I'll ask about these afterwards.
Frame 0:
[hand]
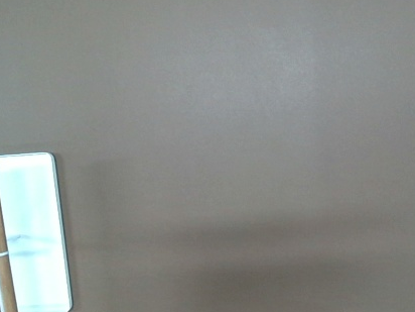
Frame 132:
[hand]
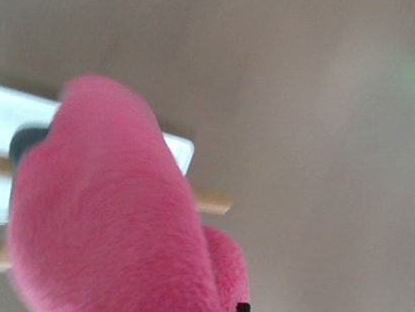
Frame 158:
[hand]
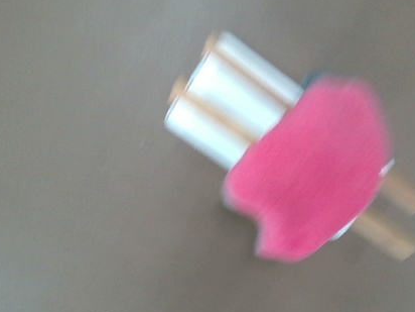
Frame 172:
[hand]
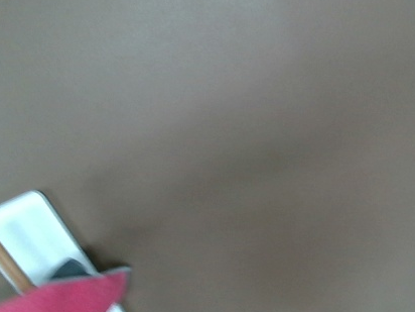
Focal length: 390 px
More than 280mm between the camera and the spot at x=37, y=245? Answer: Yes.
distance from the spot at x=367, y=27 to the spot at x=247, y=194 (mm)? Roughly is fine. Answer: 271mm.
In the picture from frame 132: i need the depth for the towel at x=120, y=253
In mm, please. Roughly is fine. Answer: 121mm.
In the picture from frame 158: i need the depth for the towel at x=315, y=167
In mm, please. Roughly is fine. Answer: 271mm.
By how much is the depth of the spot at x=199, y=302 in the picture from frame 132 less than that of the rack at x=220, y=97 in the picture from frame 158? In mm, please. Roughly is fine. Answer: 292mm.
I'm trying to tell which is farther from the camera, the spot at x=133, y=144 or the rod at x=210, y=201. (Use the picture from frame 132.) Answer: The rod at x=210, y=201.
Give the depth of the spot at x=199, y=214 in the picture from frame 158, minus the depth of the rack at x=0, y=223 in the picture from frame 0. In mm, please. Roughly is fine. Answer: -78mm.
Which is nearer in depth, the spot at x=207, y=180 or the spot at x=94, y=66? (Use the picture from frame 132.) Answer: The spot at x=94, y=66.
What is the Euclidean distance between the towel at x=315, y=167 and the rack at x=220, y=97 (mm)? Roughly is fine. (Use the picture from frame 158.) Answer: 160mm.
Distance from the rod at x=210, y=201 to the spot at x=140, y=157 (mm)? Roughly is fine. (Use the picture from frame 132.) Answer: 146mm.
